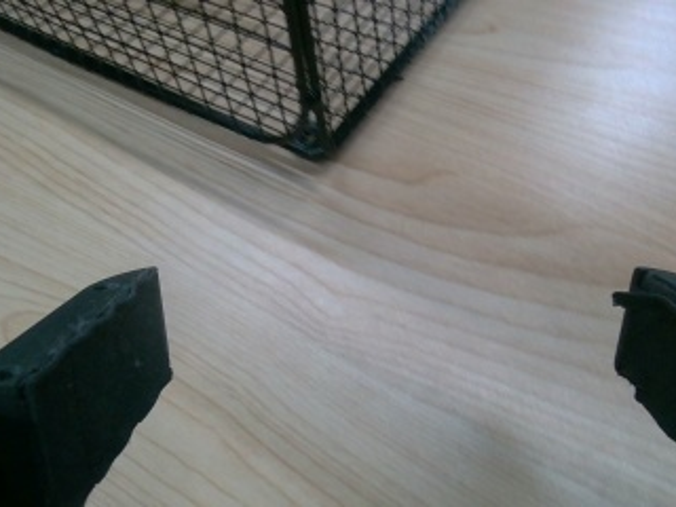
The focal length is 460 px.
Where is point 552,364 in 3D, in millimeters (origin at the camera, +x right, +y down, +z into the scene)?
(66, 34, 139)

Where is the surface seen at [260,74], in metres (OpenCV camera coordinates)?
(-0.036, -0.084, 0.216)

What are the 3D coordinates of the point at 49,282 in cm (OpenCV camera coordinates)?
(-10.5, 1.0, 17.0)

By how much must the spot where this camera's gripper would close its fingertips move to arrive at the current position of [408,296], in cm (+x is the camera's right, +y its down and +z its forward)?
(1.2, 0.8, 4.2)

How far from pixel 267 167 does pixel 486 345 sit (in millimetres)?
109

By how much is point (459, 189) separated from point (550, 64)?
0.087 metres

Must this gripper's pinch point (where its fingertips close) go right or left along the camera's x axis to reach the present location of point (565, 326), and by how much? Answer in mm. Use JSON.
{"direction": "right", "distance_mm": 60}

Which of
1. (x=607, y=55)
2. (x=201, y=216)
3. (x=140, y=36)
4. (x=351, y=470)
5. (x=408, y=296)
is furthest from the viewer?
(x=140, y=36)

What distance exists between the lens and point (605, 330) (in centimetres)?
14.2

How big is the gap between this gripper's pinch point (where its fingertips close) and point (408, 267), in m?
0.050

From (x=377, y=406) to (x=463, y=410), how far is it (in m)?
0.026

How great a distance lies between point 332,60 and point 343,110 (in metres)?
0.037

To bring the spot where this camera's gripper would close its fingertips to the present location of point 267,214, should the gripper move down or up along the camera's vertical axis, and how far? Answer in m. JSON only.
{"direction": "up", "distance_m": 0.021}

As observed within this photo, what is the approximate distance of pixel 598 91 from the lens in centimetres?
19.5

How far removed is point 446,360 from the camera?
14.2 cm

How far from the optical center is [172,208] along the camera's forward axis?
18.2 cm

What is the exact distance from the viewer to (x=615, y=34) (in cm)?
21.4

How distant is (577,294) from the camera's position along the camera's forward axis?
149 millimetres

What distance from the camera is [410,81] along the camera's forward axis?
20.9 cm

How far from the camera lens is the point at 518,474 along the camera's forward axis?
4.90 inches

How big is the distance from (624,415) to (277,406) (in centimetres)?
10.2

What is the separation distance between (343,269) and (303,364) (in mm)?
36

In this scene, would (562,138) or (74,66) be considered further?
(74,66)

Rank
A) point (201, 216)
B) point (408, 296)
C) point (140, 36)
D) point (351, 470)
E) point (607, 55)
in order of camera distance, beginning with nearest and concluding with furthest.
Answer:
point (351, 470), point (408, 296), point (201, 216), point (607, 55), point (140, 36)

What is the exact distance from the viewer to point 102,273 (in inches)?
6.69

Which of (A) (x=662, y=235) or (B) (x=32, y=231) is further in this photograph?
(B) (x=32, y=231)
